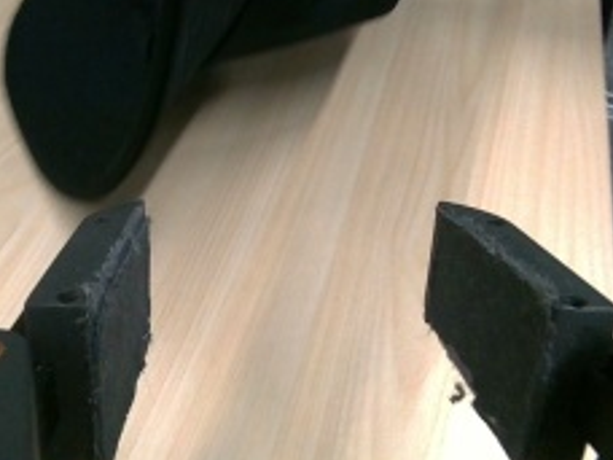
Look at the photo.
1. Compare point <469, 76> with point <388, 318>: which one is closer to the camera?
point <388, 318>
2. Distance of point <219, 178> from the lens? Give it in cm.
~25.1 centimetres
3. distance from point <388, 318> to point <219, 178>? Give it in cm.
~9.3 centimetres
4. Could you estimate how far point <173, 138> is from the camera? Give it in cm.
~26.4 centimetres
